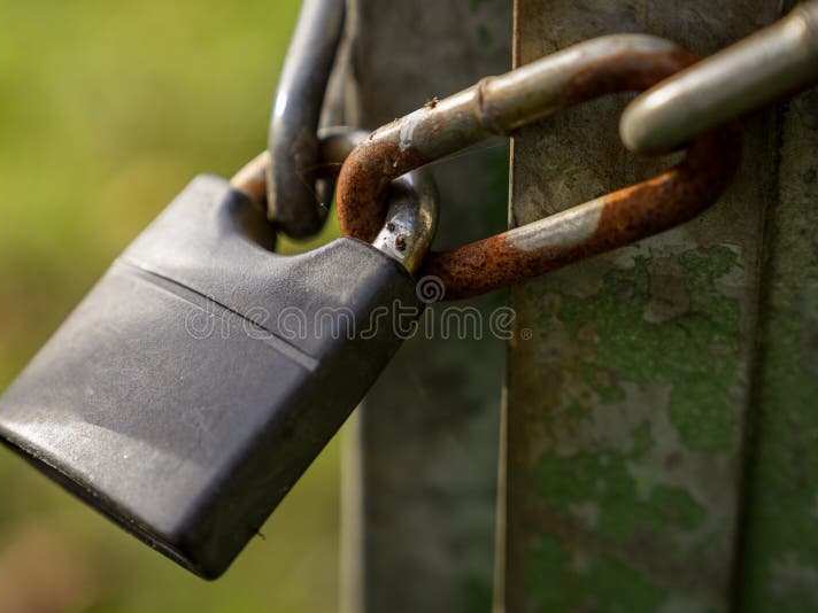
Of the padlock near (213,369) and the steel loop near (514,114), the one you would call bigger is the padlock.
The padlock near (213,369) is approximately 2 in in width.
